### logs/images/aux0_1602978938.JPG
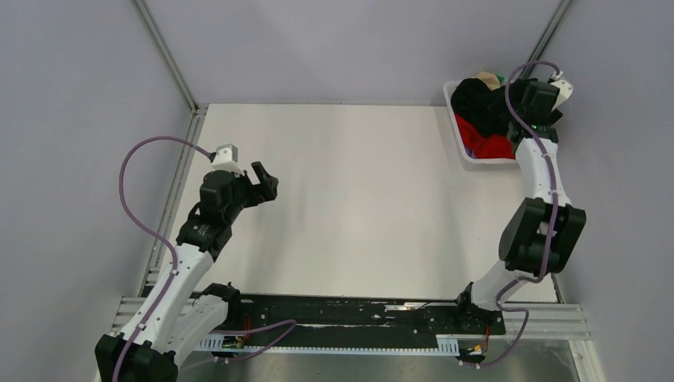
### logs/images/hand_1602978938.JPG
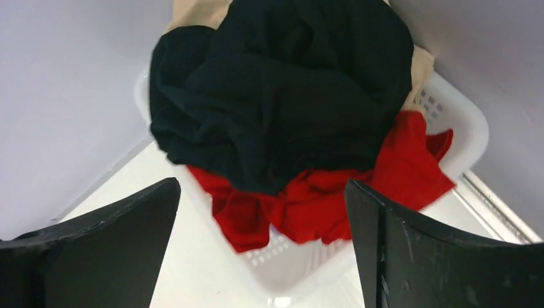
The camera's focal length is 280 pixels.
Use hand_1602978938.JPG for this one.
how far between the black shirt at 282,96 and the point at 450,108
0.151 m
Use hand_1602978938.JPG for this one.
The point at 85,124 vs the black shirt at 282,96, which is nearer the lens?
the black shirt at 282,96
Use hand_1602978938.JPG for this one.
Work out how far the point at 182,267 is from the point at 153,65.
0.291 m
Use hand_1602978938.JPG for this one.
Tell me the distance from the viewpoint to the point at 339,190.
0.236 m
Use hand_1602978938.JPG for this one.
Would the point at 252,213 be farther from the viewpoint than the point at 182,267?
nope
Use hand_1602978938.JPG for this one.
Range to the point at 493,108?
0.230 m
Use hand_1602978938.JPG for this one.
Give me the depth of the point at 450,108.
0.240 m
